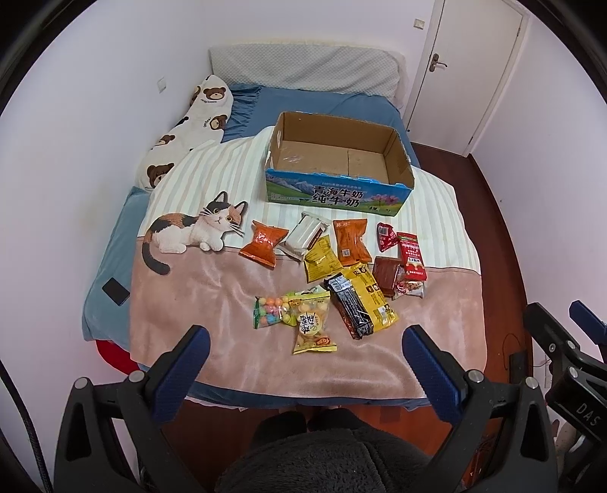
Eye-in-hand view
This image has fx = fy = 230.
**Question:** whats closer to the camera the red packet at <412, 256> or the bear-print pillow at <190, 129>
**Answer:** the red packet

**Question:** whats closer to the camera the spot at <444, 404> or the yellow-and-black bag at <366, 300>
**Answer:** the spot at <444, 404>

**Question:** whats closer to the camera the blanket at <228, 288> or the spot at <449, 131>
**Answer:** the blanket at <228, 288>

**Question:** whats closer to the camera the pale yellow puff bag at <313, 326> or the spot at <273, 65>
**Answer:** the pale yellow puff bag at <313, 326>

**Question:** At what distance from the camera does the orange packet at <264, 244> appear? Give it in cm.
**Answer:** approximately 50.5 centimetres

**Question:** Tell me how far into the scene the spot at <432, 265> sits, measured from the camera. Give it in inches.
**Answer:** approximately 21.1 inches

